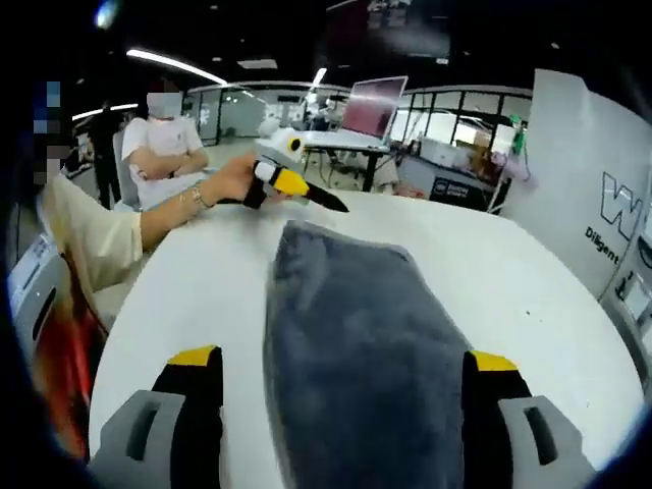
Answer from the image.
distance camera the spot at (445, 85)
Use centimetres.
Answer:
308.8 centimetres.
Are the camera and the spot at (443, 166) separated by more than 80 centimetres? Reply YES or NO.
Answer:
YES.
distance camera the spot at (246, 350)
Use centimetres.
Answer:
16.5 centimetres.
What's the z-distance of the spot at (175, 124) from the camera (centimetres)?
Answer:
63.2 centimetres.
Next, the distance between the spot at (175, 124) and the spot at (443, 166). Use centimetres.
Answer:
218.8 centimetres.
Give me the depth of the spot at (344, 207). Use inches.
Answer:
14.4 inches.
